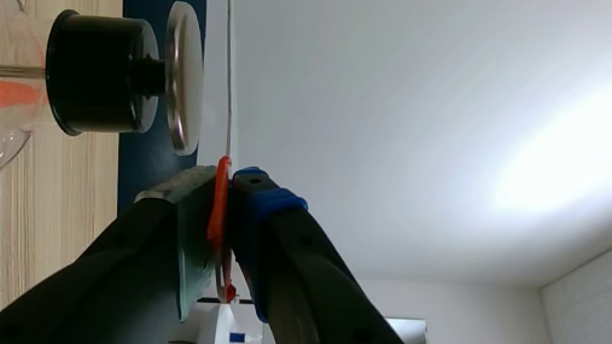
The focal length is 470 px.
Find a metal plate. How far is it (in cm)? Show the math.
Location: (184, 77)
Opposite edges: (184, 1), (184, 155)
Apparent size = 155 − 1 = 154 px
Physical size ≈ 4.5 cm
Distance = focal length × physical size ÷ apparent size = 470 × 4.5 ÷ 154 = 13.7 cm
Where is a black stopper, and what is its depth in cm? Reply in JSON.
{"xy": [102, 75], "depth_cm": 13.4}
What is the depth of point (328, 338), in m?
0.07
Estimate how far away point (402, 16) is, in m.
1.13
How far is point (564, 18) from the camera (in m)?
1.11
